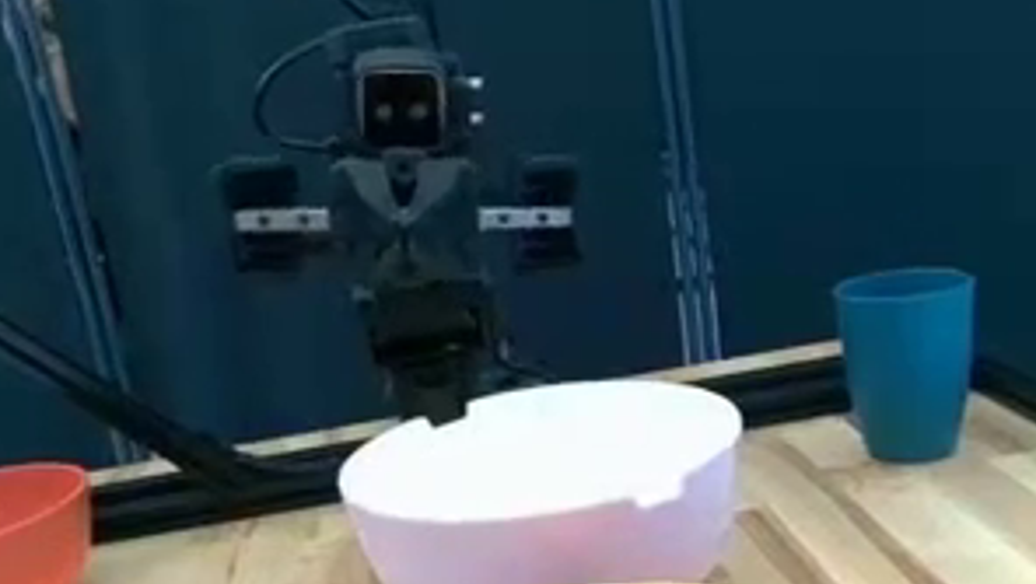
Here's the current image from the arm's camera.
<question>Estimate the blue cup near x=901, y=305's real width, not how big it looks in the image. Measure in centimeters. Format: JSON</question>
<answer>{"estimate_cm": 7.0}</answer>
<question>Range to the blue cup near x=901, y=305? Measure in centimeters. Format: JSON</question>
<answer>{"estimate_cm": 63.0}</answer>
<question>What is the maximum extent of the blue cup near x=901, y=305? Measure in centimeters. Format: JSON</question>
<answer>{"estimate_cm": 11.4}</answer>
